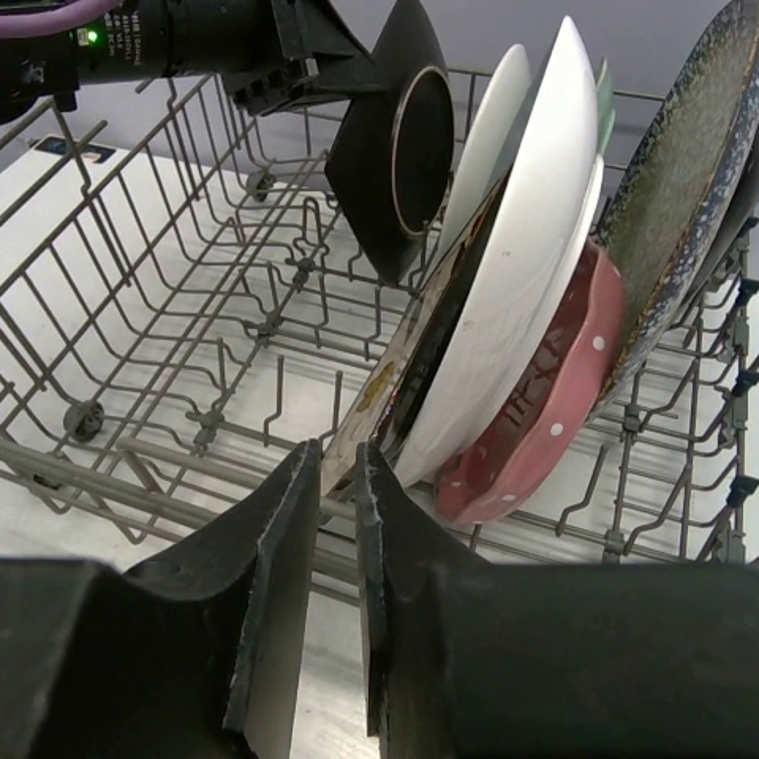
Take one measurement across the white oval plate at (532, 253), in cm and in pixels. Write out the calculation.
True size ≈ 17.0 cm
Edges: (452, 456), (594, 75)
Size in pixels = √((594 − 452)² + (456 − 75)²) = 407 px
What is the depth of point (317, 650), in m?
0.410
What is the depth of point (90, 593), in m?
0.034
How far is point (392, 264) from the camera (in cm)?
47.1
